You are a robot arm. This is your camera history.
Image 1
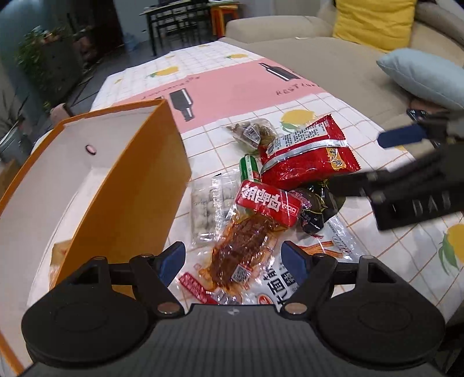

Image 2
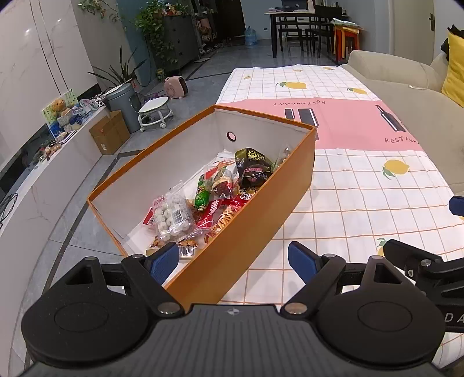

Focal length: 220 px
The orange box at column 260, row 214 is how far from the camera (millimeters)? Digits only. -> 247
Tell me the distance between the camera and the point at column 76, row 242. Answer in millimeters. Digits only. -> 916
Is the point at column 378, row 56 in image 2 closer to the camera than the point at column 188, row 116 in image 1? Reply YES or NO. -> NO
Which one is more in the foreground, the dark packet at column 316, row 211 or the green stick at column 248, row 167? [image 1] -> dark packet
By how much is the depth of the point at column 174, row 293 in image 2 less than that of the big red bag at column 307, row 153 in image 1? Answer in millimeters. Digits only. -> 50
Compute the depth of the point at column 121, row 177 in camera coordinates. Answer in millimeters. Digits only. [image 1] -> 158
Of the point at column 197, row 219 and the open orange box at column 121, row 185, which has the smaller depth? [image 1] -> open orange box at column 121, row 185
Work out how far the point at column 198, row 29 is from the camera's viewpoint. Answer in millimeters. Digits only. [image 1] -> 2901
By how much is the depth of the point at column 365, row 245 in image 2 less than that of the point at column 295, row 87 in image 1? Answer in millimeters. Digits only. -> 155
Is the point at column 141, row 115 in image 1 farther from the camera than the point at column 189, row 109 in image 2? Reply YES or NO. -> NO
